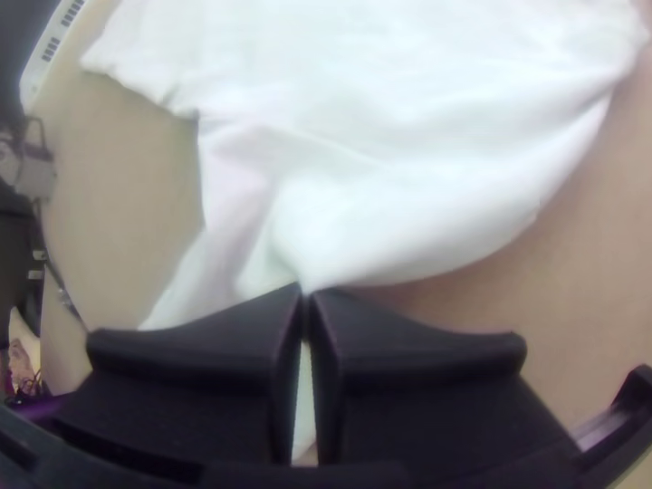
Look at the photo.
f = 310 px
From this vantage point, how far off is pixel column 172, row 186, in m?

0.216 meters.

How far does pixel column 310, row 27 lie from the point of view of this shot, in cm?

17.7 centimeters.

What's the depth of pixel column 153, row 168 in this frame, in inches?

8.9 inches.

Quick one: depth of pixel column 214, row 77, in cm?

19.9 centimeters.

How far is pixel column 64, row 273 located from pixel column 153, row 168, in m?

0.219 meters.

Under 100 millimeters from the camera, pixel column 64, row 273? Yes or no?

No.

